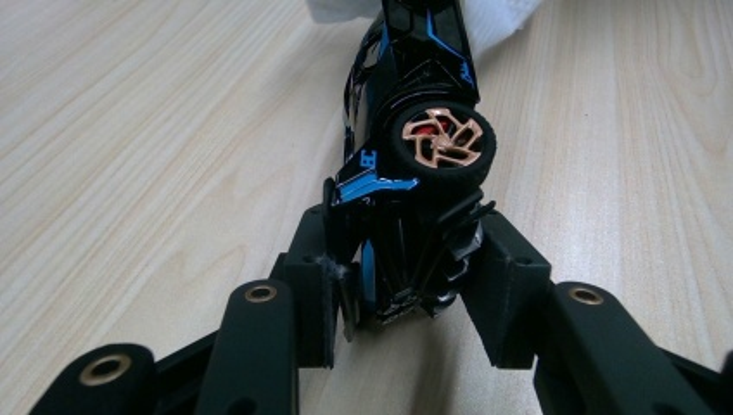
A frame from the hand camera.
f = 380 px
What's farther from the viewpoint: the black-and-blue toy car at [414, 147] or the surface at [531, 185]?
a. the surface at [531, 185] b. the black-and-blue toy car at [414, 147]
a
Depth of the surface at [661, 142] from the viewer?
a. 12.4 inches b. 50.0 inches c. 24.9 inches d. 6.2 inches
d
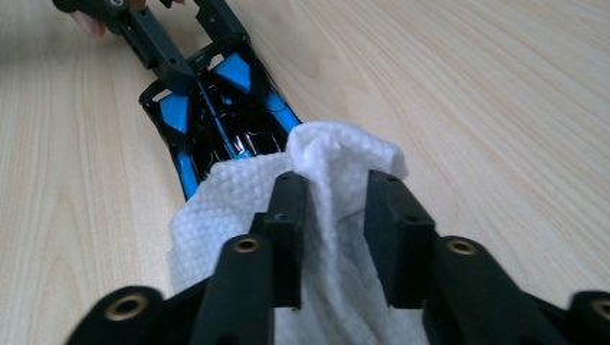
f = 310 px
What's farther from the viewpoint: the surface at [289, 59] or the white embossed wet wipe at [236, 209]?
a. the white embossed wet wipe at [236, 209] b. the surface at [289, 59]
b
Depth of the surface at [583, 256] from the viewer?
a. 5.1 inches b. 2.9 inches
a
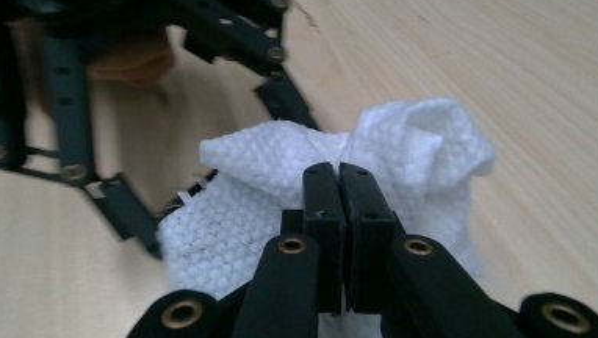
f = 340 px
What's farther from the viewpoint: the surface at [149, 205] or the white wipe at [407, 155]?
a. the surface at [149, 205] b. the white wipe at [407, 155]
a
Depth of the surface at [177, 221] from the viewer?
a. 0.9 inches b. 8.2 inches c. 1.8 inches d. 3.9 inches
d
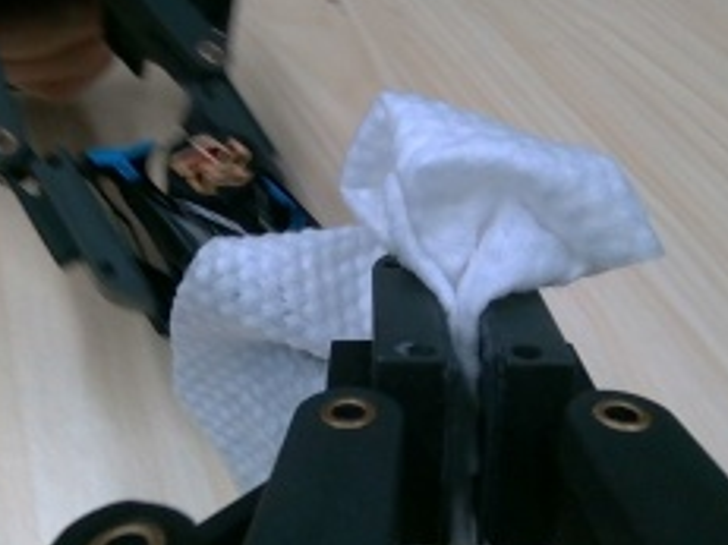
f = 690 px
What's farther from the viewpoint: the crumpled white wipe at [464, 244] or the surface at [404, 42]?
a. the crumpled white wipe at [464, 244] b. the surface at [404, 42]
b
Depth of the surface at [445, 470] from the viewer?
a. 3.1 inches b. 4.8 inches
a
